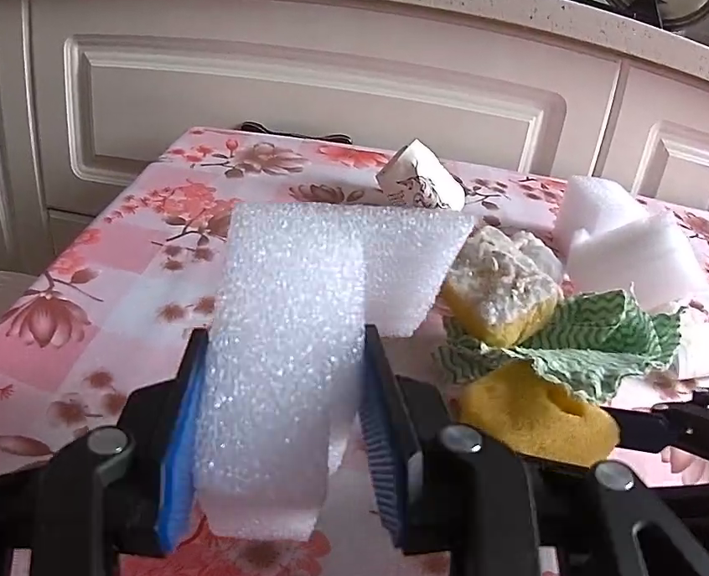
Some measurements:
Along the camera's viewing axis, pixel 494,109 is 547 mm out.
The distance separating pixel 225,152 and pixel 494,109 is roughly 301 mm.
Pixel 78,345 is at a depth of 253 mm.
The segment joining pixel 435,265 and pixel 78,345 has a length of 208 mm.
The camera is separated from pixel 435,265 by 142 mm.
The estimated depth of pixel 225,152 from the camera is 491 mm.
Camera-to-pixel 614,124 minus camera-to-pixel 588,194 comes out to 164 mm.
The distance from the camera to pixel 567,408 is 216 mm.
